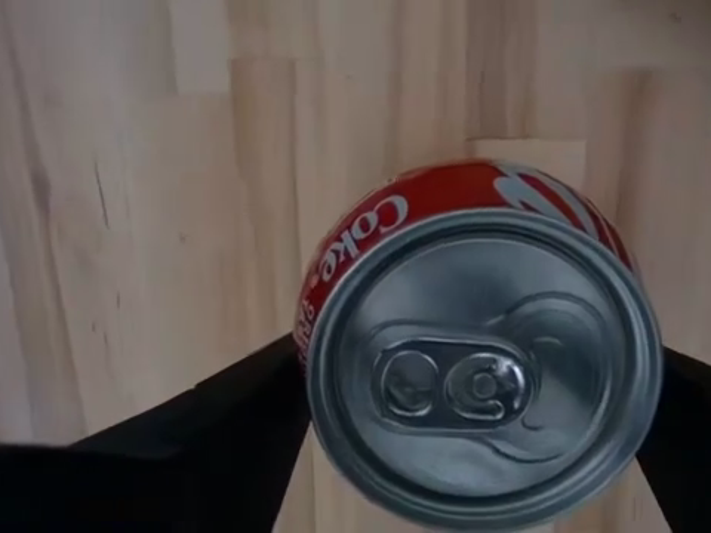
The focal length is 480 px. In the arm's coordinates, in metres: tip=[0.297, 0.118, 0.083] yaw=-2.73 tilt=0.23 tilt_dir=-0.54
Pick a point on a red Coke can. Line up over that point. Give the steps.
Red Coke can: pixel (482, 348)
Going straight down, the gripper lands at: (467, 354)
Gap right in the image ≈ 0.004 m
Gap up in the image ≈ 0.011 m
Image right, in the arm's axes = (cos(yaw), sin(yaw)) = (cos(-2.73), sin(-2.73)) = (-0.916, -0.400)
Image up, in the arm's axes = (-sin(yaw), cos(yaw)) = (0.400, -0.916)
Move = gap right · image right + gap up · image up = 0.004 · (-0.916, -0.400) + 0.011 · (0.400, -0.916) = (0.001, -0.012) m
Goal = tip + move = (0.297, 0.118) + (0.001, -0.012) = (0.298, 0.106) m
Length of the move = √(0.001² + (-0.012)²) = 0.012 m
Lined up already (within 0.02 m)? 0.012 < 0.02, so yes
